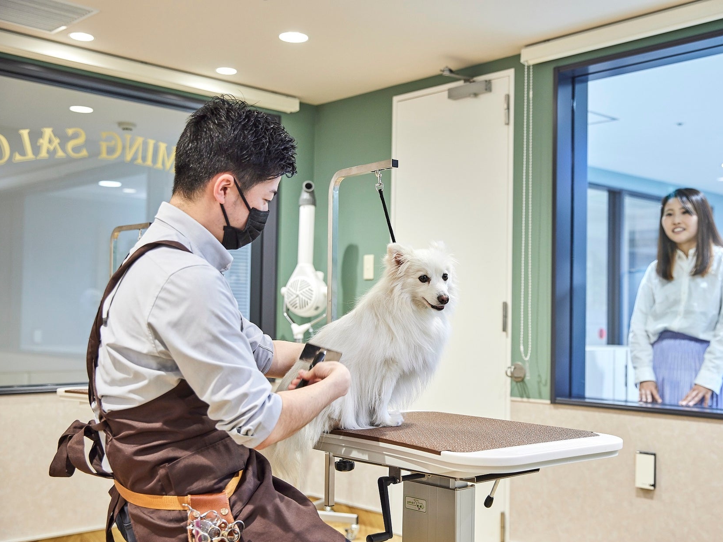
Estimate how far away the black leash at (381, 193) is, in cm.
231.6
